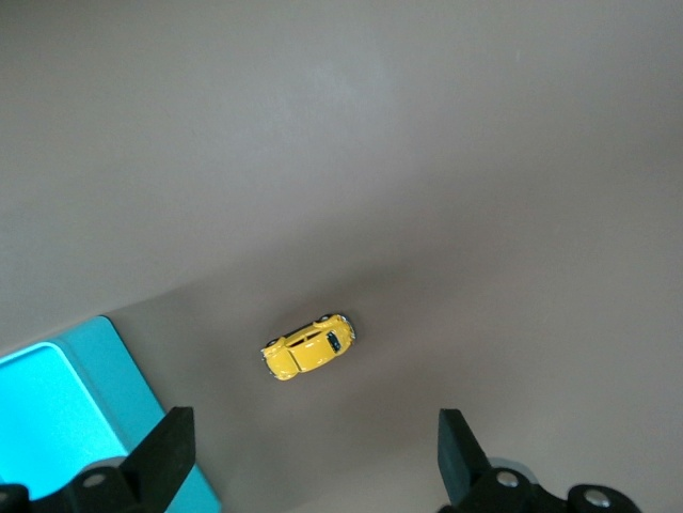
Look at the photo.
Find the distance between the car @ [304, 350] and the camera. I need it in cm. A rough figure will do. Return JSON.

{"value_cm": 45}

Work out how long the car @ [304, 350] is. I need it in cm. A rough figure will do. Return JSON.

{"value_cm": 10}

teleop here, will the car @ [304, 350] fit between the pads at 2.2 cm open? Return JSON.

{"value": false}

